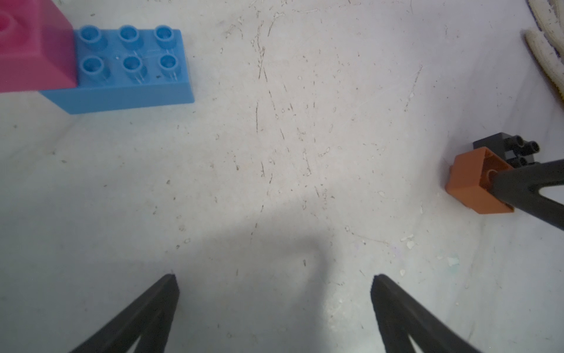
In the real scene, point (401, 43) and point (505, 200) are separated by 14.0cm, point to point.
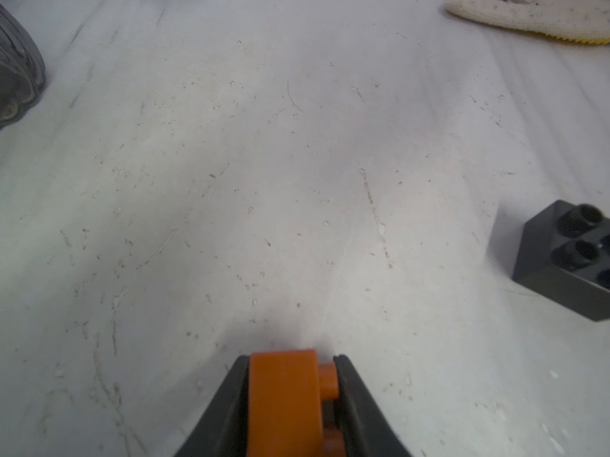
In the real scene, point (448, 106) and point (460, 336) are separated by 13.0cm, point to point.
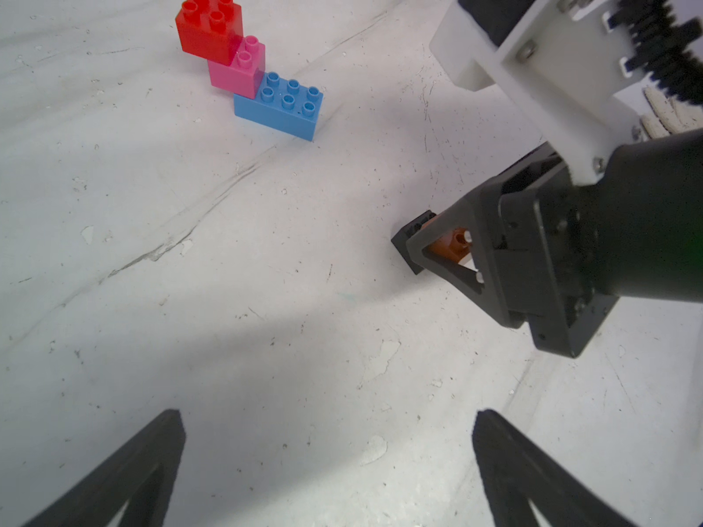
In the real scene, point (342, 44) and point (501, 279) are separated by 27.3cm, point to point.
